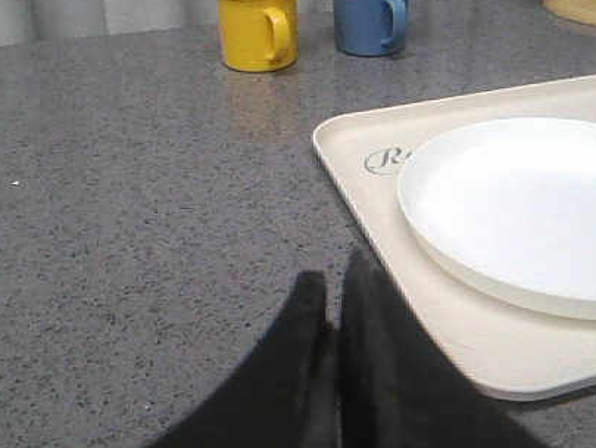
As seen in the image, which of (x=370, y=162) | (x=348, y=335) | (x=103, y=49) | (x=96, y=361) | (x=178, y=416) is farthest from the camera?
(x=103, y=49)

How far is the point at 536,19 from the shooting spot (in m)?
0.704

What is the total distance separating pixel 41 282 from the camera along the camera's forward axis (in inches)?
15.23

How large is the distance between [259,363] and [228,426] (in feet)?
0.056

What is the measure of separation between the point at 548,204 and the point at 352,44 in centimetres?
29.0

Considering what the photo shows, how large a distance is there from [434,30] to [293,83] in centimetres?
18.7

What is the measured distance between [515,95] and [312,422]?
1.623 ft

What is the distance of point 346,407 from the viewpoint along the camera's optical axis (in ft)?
0.347

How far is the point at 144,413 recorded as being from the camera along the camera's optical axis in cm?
30.9

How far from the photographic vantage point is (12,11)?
0.692 metres

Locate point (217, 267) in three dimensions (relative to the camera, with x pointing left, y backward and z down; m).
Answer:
(0.042, -0.388, 0.023)

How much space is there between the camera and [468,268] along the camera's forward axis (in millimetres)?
344

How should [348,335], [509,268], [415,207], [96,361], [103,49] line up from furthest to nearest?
[103,49] > [415,207] > [509,268] > [96,361] > [348,335]

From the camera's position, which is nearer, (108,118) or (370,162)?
(370,162)

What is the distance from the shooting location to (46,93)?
1.969 feet

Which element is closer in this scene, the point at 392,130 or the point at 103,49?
the point at 392,130

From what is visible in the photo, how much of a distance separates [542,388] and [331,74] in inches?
14.92

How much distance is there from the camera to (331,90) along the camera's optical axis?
1.899 ft

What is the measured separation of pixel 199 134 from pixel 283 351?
440 mm

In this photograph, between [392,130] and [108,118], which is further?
[108,118]

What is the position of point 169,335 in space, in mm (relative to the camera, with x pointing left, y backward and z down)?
(59, -346, 51)

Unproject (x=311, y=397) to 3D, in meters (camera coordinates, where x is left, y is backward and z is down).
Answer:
(-0.002, -0.084, 0.019)

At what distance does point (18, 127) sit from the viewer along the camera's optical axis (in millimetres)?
548
